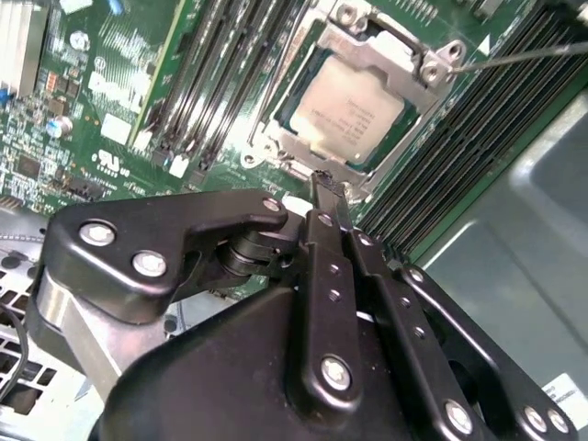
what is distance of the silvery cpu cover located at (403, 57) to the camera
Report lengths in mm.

155

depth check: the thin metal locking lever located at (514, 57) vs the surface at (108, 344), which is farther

thin metal locking lever located at (514, 57)

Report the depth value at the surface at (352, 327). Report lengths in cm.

7.7

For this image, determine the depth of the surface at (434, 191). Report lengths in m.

0.197

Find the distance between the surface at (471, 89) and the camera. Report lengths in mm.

170

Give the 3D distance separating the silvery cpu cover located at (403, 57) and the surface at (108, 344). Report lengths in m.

0.152

